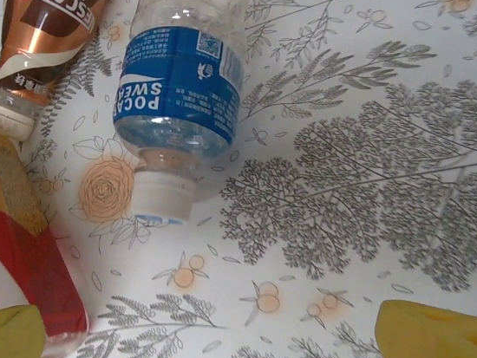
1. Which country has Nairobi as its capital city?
Kenya
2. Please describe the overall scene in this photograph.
A clear plastic bottle with a blue label and a white cap lies on a white surface decorated with grey plant drawings and orange floral motifs. Part of a brown bottle is visible in the upper left, with a red and tan object below it. Yellowish gripper tips appear at the lower corners.
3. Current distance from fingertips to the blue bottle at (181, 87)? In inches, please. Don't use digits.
four inches
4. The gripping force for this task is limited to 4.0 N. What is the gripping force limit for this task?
4.0 N
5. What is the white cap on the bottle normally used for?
Sealing the bottle
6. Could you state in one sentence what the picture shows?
The picture shows drink bottles and a partly visible red and tan object on a surface with a botanical pattern, viewed from a gripper-mounted camera.
